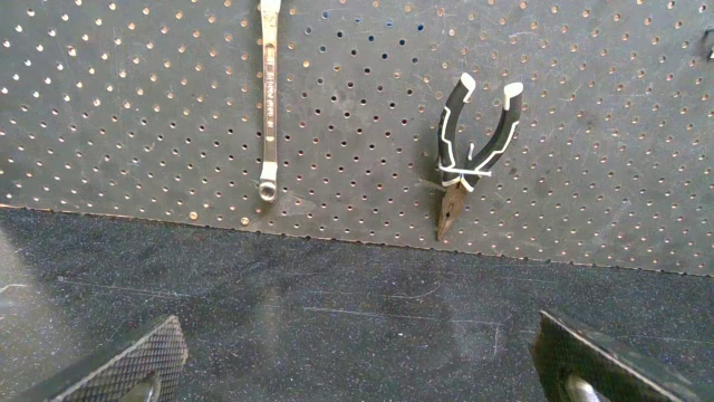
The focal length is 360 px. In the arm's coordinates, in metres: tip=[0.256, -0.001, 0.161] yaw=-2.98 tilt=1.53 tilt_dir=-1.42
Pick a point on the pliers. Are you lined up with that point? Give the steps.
Pliers: at (462, 172)
Going straight down, the gripper lands: below the picture
Error right in the picture ≈ 0.090 m
Error up in the picture ≈ 0.222 m
Picture right, in the arm's axes = (cos(yaw), sin(yaw)) = (cos(-2.98), sin(-2.98)) = (-0.987, -0.161)
Picture up, in the arm's axes = (-sin(yaw), cos(yaw)) = (0.161, -0.987)
Move = error right * picture right + error up * picture up = 0.090 * (-0.987, -0.161) + 0.222 * (0.161, -0.987) = (-0.053, -0.234) m
Goal = tip + move = (0.256, -0.001) + (-0.053, -0.234) = (0.203, -0.235) m
Length of the move = sqrt((-0.053)^2 + (-0.234)^2) = 0.240 m
Lined up (within 0.02 m)? 0.240 >= 0.02, so no
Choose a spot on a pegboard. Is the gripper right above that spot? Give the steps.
Pegboard: at (132, 74)
Going straight down, the gripper lands: below the picture
Error right in the picture ≈ -0.203 m
Error up in the picture ≈ 0.244 m
Picture right, in the arm's axes = (cos(yaw), sin(yaw)) = (cos(-2.98), sin(-2.98)) = (-0.987, -0.161)
Picture up, in the arm's axes = (-sin(yaw), cos(yaw)) = (0.161, -0.987)
Move = error right * picture right + error up * picture up = -0.203 * (-0.987, -0.161) + 0.244 * (0.161, -0.987) = (0.240, -0.208) m
Goal = tip + move = (0.256, -0.001) + (0.240, -0.208) = (0.496, -0.209) m
Length of the move = sqrt(0.240^2 + (-0.208)^2) = 0.318 m
Lined up (within 0.02 m)? 0.318 >= 0.02, so no
